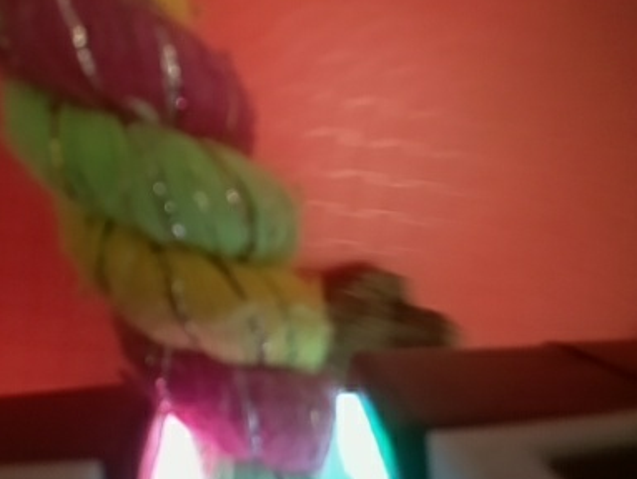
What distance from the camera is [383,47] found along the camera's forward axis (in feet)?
0.40

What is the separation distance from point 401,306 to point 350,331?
13 millimetres

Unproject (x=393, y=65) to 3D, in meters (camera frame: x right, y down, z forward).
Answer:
(0.017, -0.040, 0.125)

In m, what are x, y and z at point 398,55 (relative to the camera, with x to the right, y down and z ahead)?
(0.018, -0.042, 0.125)

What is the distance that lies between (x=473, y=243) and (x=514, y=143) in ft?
0.09

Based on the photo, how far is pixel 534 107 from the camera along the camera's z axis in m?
0.14

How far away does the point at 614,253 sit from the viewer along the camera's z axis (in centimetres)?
15.8

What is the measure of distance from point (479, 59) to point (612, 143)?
0.05m

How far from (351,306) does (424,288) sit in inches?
1.25

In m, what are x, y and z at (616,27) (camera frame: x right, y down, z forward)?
(0.075, -0.053, 0.137)

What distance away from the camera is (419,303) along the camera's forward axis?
146 mm

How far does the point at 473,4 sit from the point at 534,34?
1.8 centimetres

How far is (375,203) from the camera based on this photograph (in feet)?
0.44

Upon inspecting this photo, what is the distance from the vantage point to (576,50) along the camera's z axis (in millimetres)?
136

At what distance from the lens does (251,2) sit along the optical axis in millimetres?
113

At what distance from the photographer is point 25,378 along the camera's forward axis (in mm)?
124

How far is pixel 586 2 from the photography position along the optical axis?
0.13 m
